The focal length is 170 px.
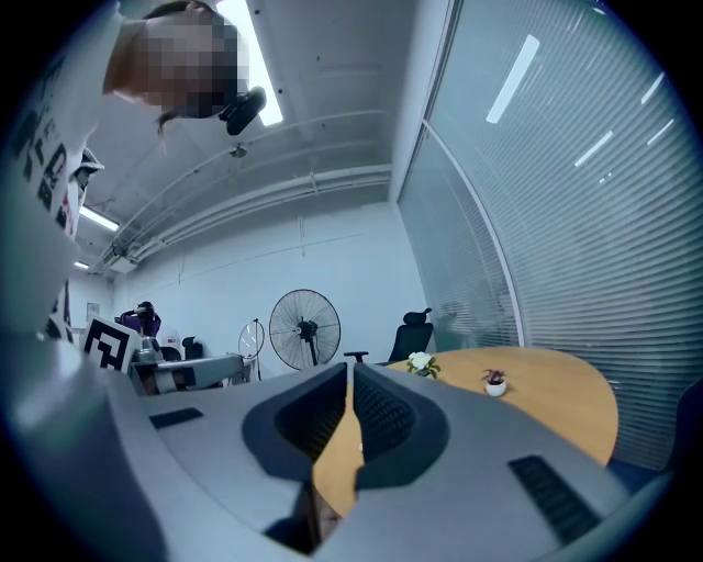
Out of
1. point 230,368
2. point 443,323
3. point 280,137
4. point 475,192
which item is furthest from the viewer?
point 280,137

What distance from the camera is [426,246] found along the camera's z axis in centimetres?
152.0

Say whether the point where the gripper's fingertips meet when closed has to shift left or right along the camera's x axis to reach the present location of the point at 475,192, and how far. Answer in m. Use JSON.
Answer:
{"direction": "right", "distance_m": 0.705}

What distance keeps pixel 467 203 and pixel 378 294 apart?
1.337 metres

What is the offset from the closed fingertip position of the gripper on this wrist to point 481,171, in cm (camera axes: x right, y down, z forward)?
(70.3, -64.8, 55.5)

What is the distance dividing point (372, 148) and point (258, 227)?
7.063 feet

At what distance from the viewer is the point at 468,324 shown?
1069 mm

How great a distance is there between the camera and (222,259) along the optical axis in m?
2.202

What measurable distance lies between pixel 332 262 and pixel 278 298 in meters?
0.838

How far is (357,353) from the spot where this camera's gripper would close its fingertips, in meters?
1.536

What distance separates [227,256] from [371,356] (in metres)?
2.549

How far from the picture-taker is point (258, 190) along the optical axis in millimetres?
1760

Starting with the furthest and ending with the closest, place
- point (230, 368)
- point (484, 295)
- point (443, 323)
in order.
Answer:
point (443, 323), point (484, 295), point (230, 368)

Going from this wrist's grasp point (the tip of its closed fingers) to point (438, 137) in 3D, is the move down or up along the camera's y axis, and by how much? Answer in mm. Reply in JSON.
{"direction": "up", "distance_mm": 1066}

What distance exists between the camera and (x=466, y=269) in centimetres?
102.1

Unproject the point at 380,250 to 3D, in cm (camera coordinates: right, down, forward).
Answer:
(35.3, -39.3, 209.0)

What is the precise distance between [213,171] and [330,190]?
74.76 inches

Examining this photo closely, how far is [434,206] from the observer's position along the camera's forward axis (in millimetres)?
1236

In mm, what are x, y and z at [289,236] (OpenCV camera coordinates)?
(-915, -642, 2236)

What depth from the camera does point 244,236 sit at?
2282 millimetres

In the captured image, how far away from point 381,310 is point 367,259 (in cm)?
65.7

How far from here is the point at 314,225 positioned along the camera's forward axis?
2.259m

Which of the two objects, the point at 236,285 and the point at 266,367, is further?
the point at 236,285

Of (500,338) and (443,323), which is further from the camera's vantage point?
(443,323)

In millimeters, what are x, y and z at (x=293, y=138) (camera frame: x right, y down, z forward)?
(-825, -1982, 1798)

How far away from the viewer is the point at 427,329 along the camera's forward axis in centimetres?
127.3

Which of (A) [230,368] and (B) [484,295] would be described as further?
(B) [484,295]
